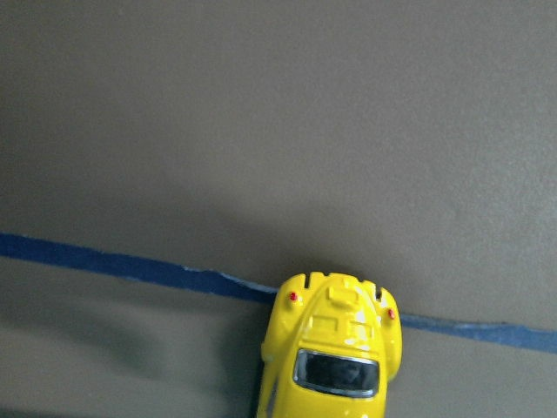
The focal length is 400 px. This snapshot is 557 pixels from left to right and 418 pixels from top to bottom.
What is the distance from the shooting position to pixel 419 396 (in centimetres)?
16.5

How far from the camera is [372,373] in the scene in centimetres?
12.3

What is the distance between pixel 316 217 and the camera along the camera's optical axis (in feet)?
0.468

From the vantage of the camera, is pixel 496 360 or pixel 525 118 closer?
pixel 525 118

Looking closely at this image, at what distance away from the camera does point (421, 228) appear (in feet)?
0.466

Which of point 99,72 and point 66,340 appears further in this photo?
point 66,340

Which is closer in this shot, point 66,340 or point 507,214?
point 507,214

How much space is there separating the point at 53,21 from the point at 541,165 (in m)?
0.164

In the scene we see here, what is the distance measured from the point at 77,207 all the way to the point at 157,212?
0.029 metres

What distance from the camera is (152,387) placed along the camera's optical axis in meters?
0.170

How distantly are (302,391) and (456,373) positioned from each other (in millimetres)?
76

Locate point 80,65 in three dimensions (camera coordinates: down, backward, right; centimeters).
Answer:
(-4.6, -13.0, -6.5)

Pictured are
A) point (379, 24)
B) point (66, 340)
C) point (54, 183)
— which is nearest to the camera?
point (379, 24)

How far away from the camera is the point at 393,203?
0.458ft

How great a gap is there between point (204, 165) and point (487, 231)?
102 millimetres

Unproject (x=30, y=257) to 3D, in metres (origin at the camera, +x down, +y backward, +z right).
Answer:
(0.019, -0.153, -0.095)

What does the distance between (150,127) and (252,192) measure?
41 mm

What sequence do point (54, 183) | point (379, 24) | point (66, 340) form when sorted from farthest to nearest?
point (66, 340)
point (54, 183)
point (379, 24)

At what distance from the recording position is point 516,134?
0.130 meters

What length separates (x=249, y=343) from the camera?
6.32 inches

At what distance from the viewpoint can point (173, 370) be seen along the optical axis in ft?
0.547

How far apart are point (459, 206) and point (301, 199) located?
2.15 inches

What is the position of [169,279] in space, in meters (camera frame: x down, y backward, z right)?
(0.028, -0.153, -0.042)
